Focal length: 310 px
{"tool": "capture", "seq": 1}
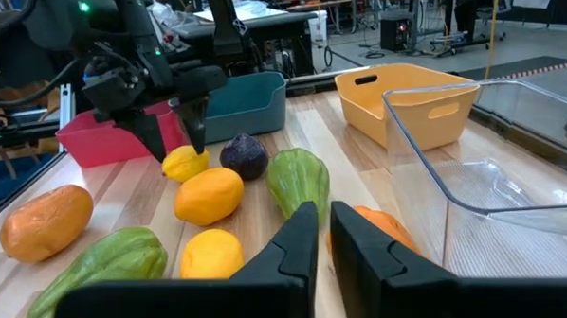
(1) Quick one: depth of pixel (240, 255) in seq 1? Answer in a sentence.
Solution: Pixel (240, 255) in seq 1 lies at roughly 0.25 m from the camera.
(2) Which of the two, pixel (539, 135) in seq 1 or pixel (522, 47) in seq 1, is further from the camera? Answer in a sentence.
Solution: Of pixel (539, 135) in seq 1 and pixel (522, 47) in seq 1, the one sitting further away is pixel (522, 47) in seq 1.
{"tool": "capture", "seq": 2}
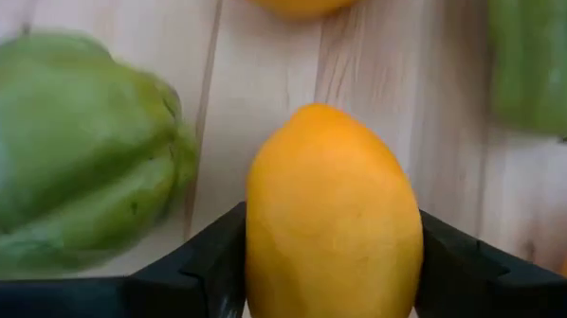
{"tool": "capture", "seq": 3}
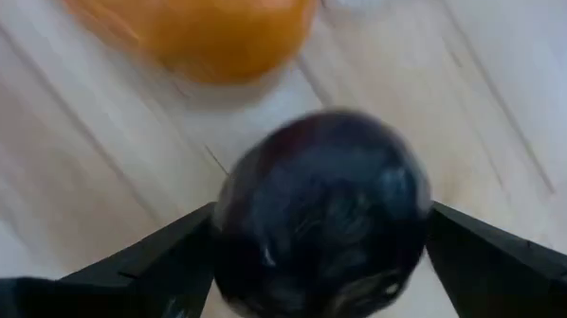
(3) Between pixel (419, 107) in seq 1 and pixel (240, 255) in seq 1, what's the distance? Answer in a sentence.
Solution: The distance from pixel (419, 107) in seq 1 to pixel (240, 255) in seq 1 is 0.28 m.
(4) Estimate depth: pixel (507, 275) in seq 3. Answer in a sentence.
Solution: Pixel (507, 275) in seq 3 appears at a camera distance of 0.07 m.
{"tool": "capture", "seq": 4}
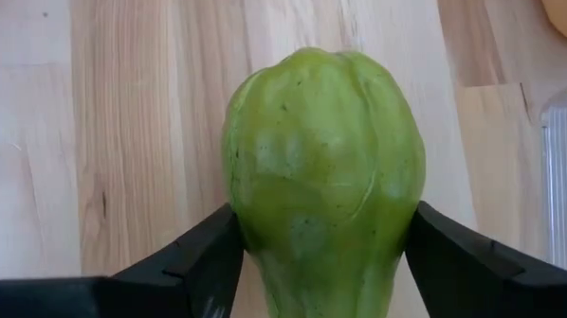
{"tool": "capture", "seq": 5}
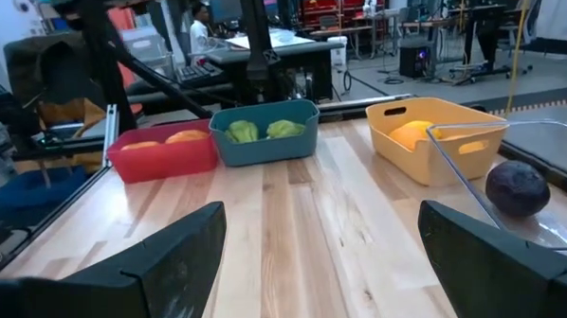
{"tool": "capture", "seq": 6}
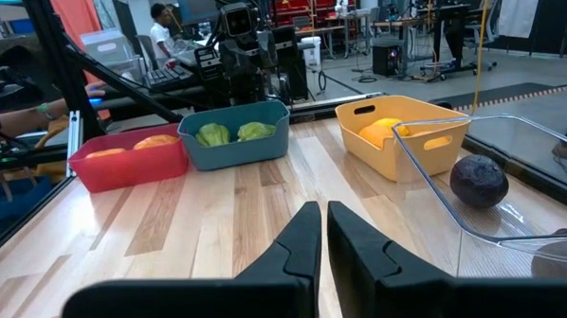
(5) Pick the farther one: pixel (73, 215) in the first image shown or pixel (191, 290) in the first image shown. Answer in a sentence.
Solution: Of pixel (73, 215) in the first image shown and pixel (191, 290) in the first image shown, the one sitting further away is pixel (73, 215) in the first image shown.
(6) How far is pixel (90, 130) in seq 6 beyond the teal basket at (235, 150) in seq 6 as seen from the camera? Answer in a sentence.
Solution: Taking the teal basket at (235, 150) in seq 6 as the reference, pixel (90, 130) in seq 6 is farther away by 0.14 m.
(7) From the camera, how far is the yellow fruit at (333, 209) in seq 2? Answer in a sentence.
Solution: The yellow fruit at (333, 209) in seq 2 is at a depth of 0.08 m.
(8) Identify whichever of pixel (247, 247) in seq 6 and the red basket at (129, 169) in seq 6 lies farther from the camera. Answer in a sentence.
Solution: Ranking pixel (247, 247) in seq 6 and the red basket at (129, 169) in seq 6 by depth, the farther comes out as the red basket at (129, 169) in seq 6.
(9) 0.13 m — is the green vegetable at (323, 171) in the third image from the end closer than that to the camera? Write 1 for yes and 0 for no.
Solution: 1
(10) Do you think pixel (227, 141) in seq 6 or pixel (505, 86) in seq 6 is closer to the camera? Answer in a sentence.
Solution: Weighing pixel (227, 141) in seq 6 against pixel (505, 86) in seq 6 for camera distance, the nearer is pixel (227, 141) in seq 6.
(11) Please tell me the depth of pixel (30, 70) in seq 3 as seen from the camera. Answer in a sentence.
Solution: Along the camera's viewing axis, pixel (30, 70) in seq 3 is 0.11 m out.
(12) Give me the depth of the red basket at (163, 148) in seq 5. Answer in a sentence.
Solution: The distance from the camera to the red basket at (163, 148) in seq 5 comes out to 0.54 m.
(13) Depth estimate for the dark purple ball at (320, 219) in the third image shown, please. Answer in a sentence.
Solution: The dark purple ball at (320, 219) in the third image shown has a depth from the camera of 0.08 m.
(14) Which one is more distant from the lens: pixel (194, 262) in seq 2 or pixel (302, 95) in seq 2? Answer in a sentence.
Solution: Of pixel (194, 262) in seq 2 and pixel (302, 95) in seq 2, the more distant from the viewpoint is pixel (302, 95) in seq 2.
